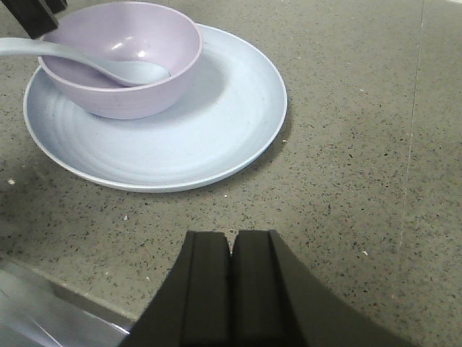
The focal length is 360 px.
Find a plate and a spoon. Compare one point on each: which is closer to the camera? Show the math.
Plate: at (186, 147), depth: about 30.3 cm
Spoon: at (131, 74), depth: about 34.8 cm
Compare the depths: 30.3 < 34.8
Closer to the camera: plate
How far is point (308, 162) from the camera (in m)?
0.310
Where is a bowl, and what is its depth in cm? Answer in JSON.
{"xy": [125, 30], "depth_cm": 35.3}
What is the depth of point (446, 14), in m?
0.528
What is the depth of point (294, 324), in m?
0.069
